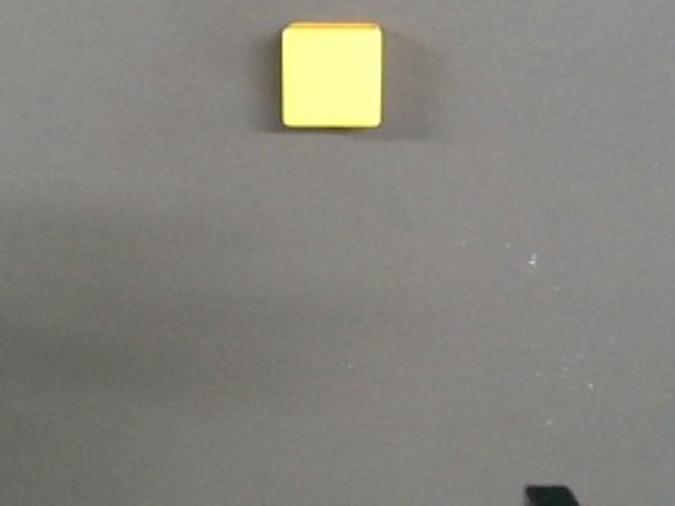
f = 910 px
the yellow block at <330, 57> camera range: 461 mm.
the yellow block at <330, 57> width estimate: 50 mm.
